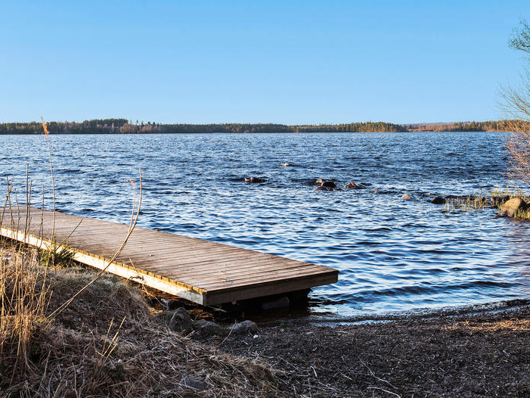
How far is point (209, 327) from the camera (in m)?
6.559
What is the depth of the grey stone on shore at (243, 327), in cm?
645.7
